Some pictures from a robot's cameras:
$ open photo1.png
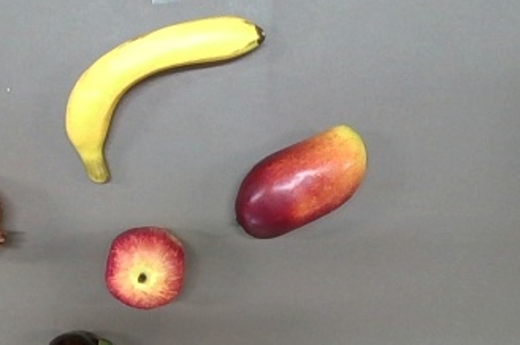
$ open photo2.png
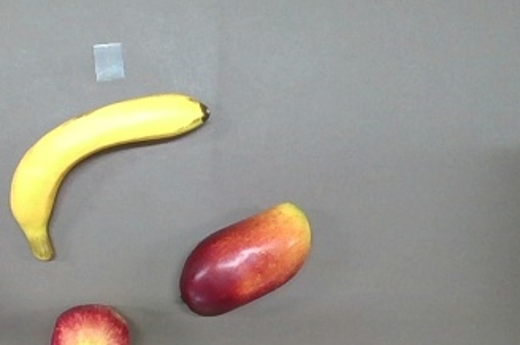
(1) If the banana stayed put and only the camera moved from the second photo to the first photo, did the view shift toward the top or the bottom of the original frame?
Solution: the bottom
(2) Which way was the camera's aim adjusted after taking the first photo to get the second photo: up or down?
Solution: up
